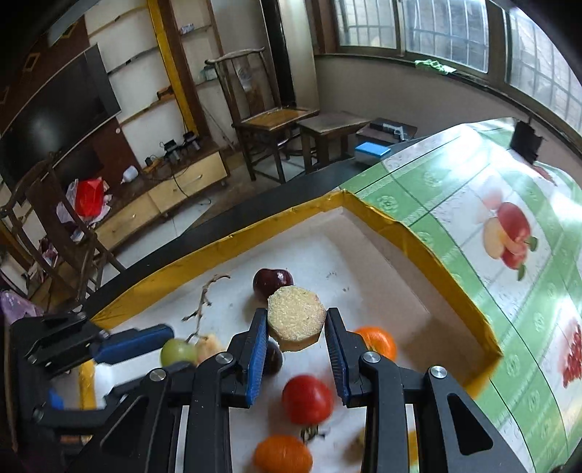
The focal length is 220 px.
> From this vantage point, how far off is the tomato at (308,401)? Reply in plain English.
Close to 10.7 centimetres.
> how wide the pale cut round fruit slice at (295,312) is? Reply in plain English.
I'd put it at 3.0 centimetres.
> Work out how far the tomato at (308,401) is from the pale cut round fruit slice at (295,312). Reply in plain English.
Just about 5.3 centimetres.
